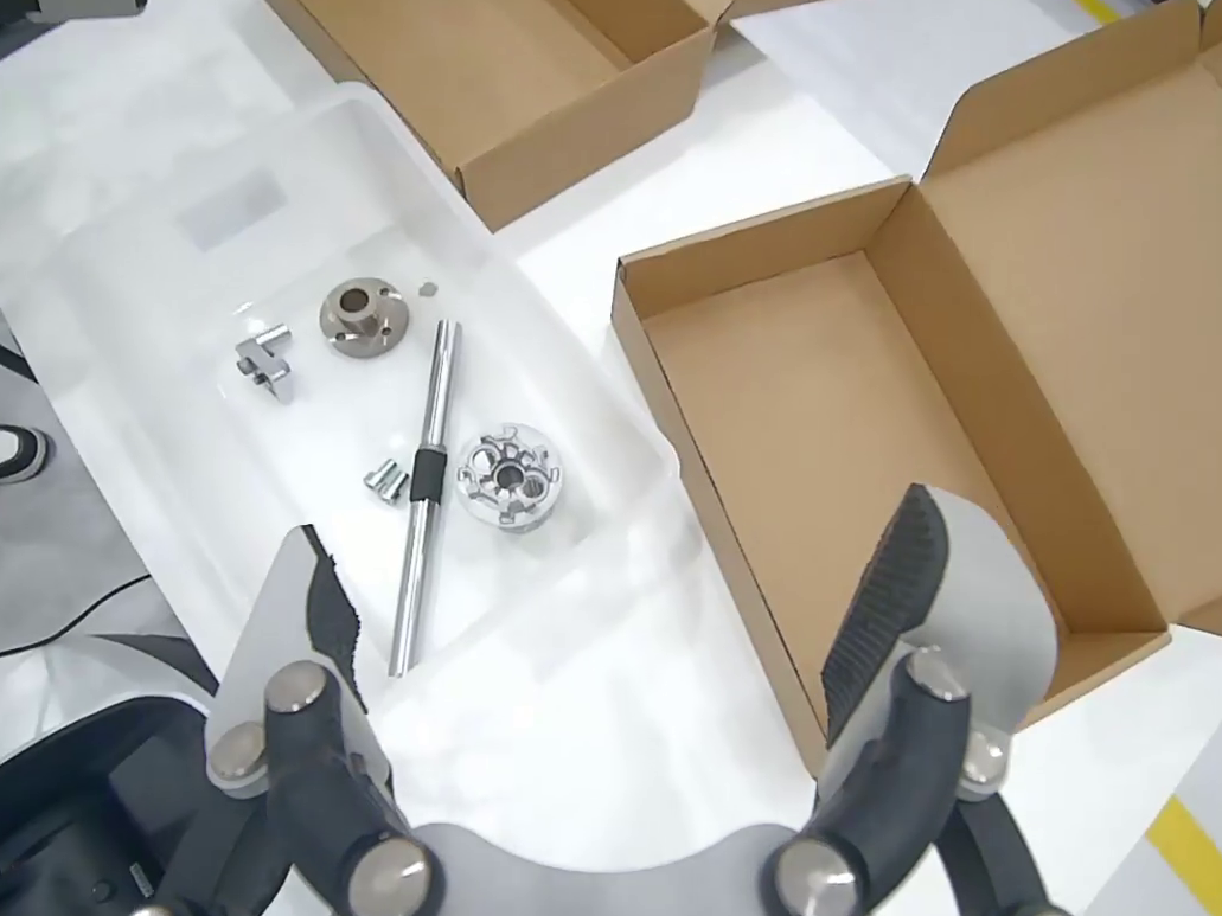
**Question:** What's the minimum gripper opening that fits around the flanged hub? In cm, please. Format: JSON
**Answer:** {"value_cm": 5.5}

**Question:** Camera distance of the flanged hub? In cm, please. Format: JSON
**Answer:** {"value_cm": 35.7}

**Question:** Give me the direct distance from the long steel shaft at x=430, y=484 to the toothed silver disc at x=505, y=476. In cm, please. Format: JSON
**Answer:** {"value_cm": 4.4}

